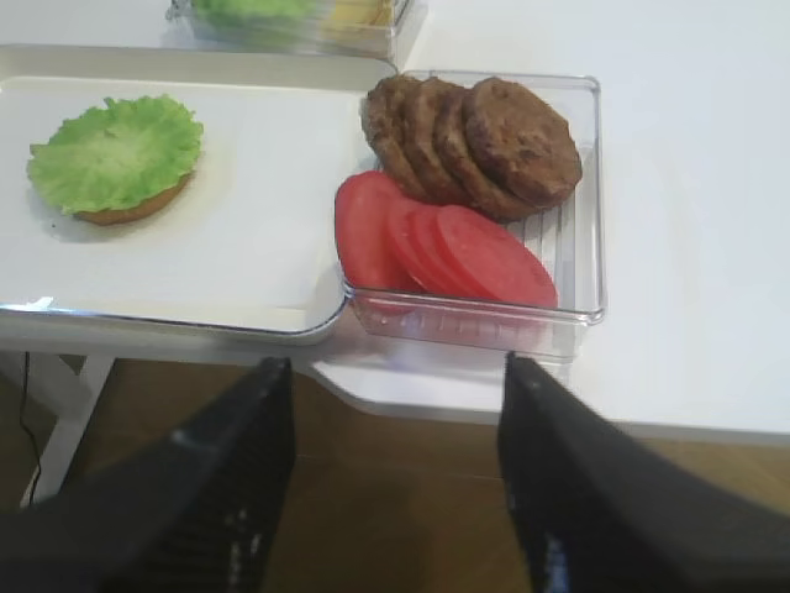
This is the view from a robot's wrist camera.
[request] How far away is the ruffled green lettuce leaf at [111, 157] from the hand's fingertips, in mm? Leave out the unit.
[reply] 377
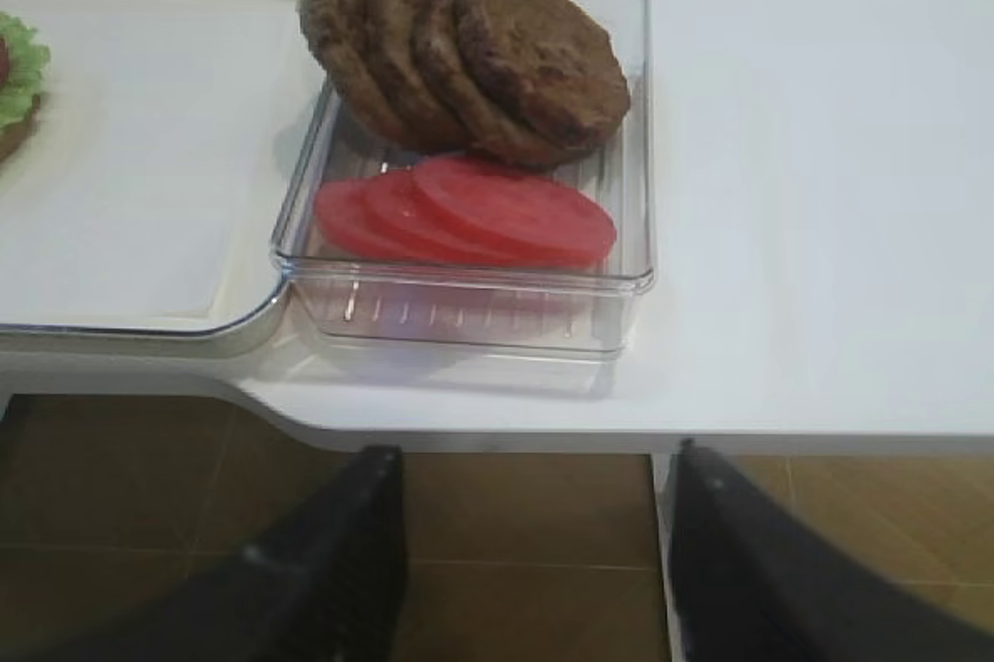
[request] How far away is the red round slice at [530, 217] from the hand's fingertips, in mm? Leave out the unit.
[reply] 207
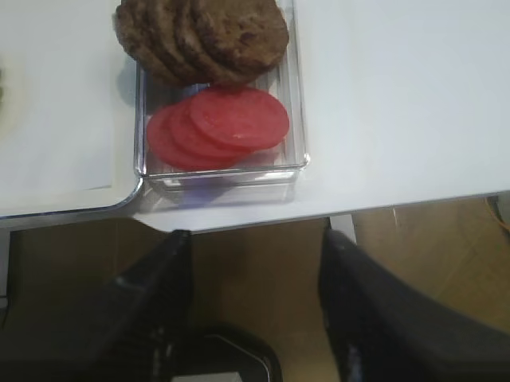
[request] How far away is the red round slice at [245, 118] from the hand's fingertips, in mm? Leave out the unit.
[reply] 212
